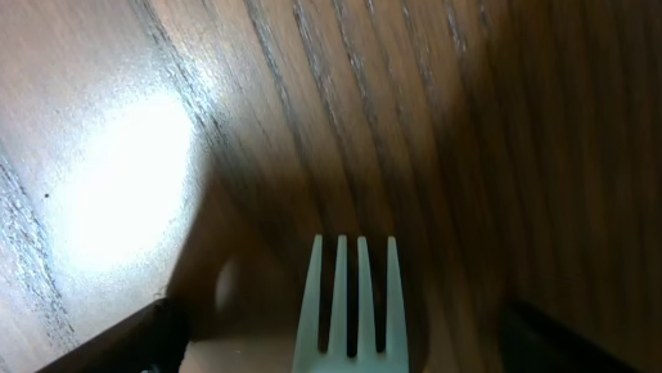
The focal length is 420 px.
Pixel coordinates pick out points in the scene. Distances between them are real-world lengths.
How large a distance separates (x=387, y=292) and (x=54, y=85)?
77mm

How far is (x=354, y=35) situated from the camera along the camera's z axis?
7.4cm

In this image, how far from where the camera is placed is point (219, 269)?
9.2cm

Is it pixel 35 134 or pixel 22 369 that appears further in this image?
pixel 22 369

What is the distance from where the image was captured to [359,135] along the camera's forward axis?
0.265 feet

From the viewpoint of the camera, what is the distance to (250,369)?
103mm

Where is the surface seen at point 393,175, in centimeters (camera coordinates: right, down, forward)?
(1.3, -0.2, 8.4)

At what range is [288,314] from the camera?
96mm

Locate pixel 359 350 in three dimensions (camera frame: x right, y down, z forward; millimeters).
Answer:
(6, 34, 88)

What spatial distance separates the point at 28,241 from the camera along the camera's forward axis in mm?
91

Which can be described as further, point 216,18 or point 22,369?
point 22,369

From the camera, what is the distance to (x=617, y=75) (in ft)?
0.248

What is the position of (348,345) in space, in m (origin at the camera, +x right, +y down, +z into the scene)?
(0.004, 0.034, 0.091)

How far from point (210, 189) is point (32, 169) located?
0.118ft

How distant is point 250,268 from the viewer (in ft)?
0.302

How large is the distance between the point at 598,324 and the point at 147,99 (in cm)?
11.0

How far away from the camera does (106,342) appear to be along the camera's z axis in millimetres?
75
